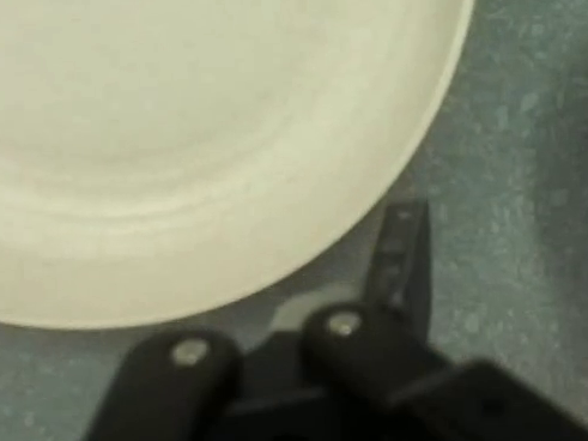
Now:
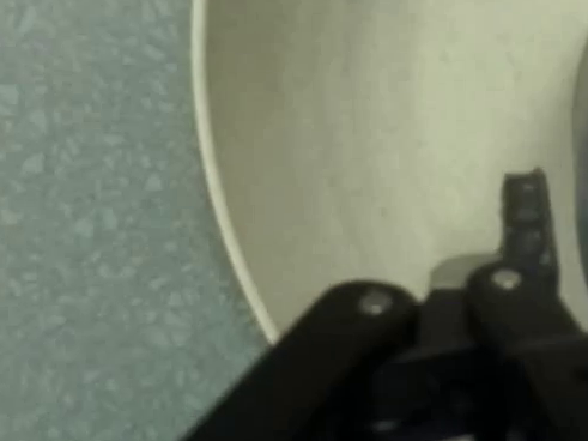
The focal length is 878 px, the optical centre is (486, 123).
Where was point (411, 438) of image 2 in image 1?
on the gripper
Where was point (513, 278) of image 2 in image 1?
on the gripper
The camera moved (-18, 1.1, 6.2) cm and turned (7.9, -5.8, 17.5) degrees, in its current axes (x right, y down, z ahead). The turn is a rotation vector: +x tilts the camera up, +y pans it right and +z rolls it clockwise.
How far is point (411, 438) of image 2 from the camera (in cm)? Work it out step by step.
Same point in image 1: it moves with the camera, so can't triangulate
Estimated depth ~ 11.8 cm
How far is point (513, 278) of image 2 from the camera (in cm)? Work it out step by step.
Same point in image 1: it moves with the camera, so can't triangulate
Estimated depth ~ 12.5 cm
